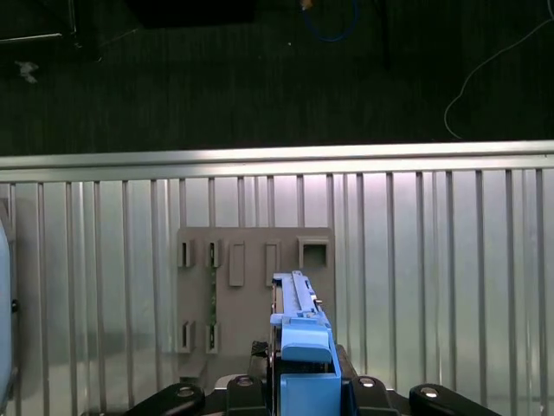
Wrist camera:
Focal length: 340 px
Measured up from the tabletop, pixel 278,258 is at 18mm.
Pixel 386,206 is 0mm above the tabletop.
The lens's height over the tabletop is 459mm.
